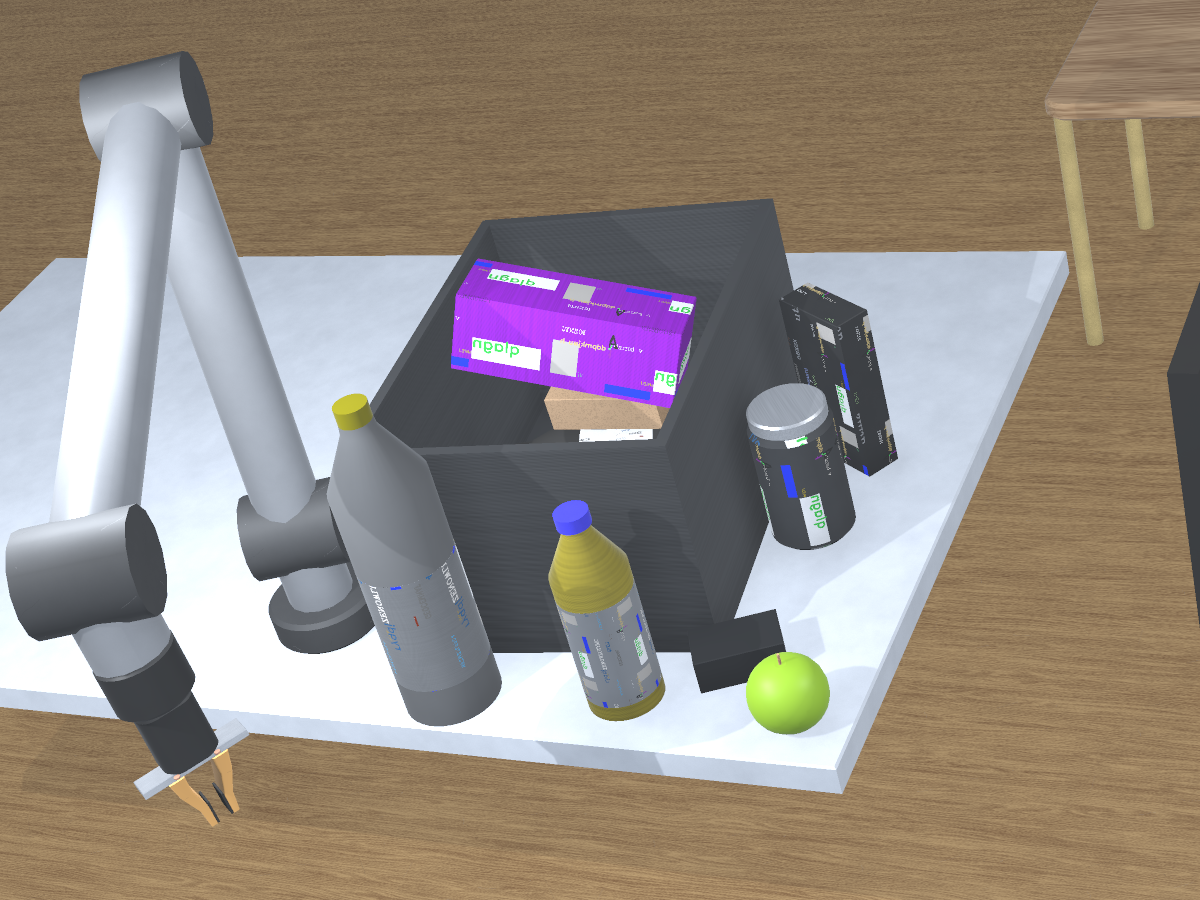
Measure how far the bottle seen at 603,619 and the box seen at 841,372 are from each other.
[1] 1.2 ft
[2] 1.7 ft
1

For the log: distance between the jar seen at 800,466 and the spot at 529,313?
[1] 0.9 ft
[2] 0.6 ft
1

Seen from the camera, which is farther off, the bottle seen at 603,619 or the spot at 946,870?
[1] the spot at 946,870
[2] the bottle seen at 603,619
1

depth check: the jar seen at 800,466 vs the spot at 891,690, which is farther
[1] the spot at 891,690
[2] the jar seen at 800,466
1

